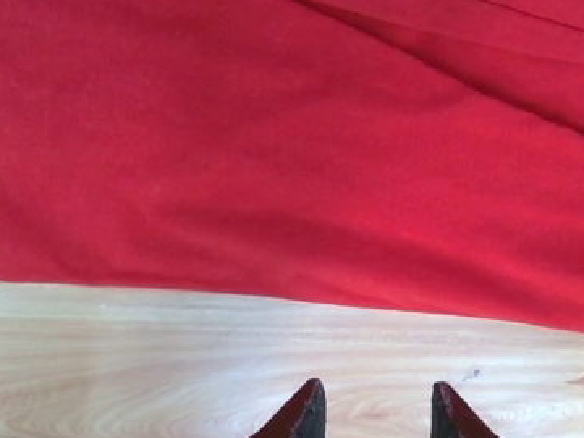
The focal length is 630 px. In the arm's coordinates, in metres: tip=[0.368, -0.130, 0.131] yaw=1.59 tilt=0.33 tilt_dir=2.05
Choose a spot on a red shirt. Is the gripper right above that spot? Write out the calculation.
Red shirt: pixel (340, 110)
Spot straight below the gripper: (287, 166)
Gap right in the picture ≈ 0.020 m
Gap up in the picture ≈ 0.020 m
Picture right, in the arm's axes = (cos(yaw), sin(yaw)) = (cos(1.59), sin(1.59)) = (-0.019, 1.000)
Picture up, in the arm's axes = (-sin(yaw), cos(yaw)) = (-1.000, -0.019)
Move = gap right * picture right + gap up * picture up = 0.020 * (-0.019, 1.000) + 0.020 * (-1.000, -0.019) = (-0.020, 0.020) m
New position = tip + move = (0.368, -0.130) + (-0.020, 0.020) = (0.348, -0.110) m
Distance to move = sqrt((-0.020)^2 + 0.020^2) = 0.028 m
Lined up (within 0.02 m)? 0.028 >= 0.02, so no
